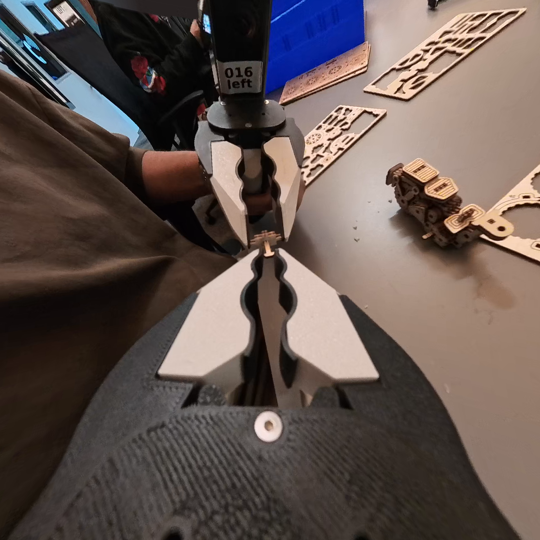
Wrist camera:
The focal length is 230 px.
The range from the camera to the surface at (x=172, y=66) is 899 mm.
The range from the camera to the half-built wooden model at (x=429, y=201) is 178 mm.
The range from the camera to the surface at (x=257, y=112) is 210 mm.
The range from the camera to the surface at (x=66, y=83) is 3295 mm.
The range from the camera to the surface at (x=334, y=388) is 61 mm.
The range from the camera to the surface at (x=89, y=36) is 1009 mm.
